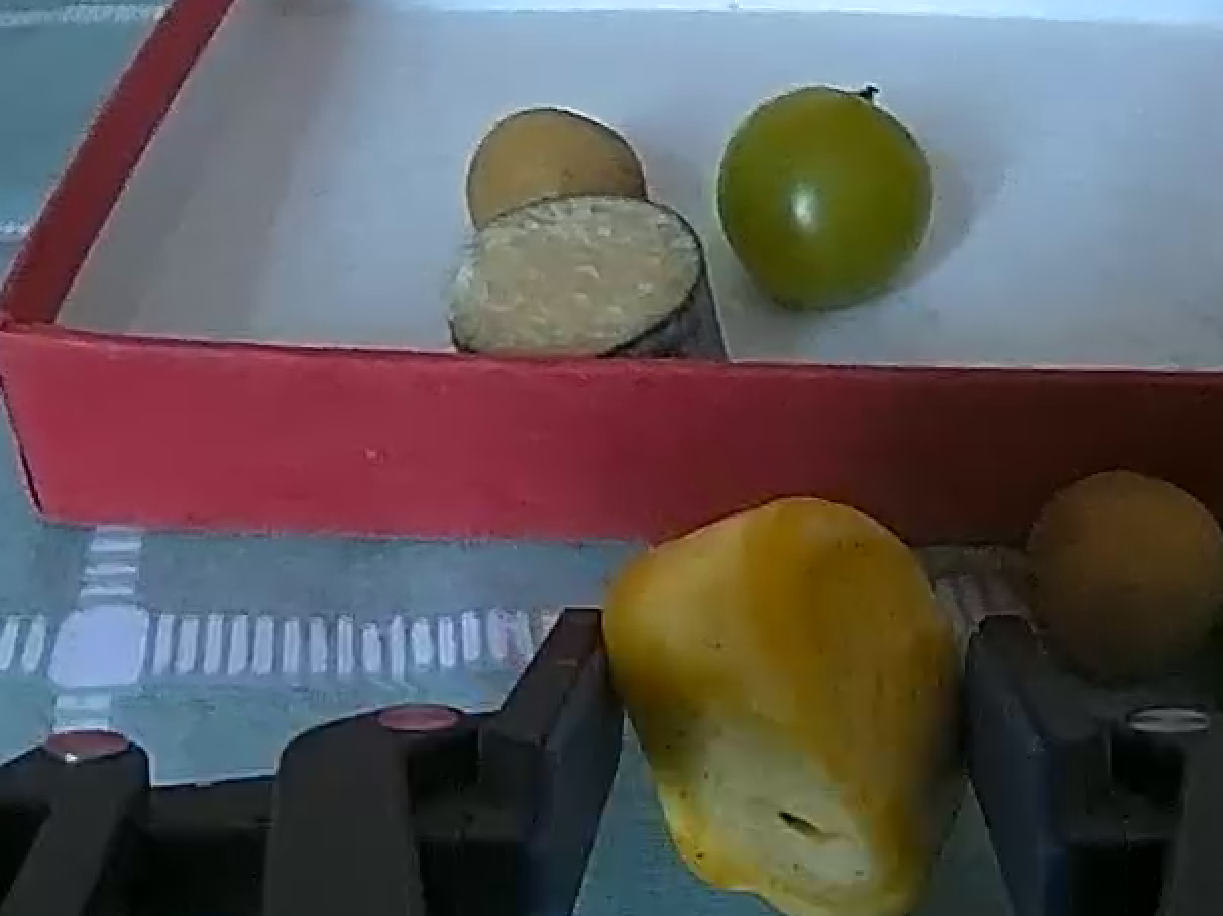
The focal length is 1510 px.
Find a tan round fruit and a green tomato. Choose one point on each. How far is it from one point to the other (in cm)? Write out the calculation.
Tan round fruit: at (1127, 559), depth ≈ 18.4 cm
Green tomato: at (824, 186), depth ≈ 23.8 cm
Difference across the image ≈ 6.2 cm
Depth difference = 23.8 - 18.4 = 5.4 cm
Total distance = sqrt(difference across the image^2 + depth difference^2) = sqrt(6.2^2 + 5.4^2) = 8.2 cm
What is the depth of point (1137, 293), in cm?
26.7
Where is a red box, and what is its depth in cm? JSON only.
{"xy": [263, 422], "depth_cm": 18.5}
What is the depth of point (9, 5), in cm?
34.1
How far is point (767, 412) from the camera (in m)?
0.19
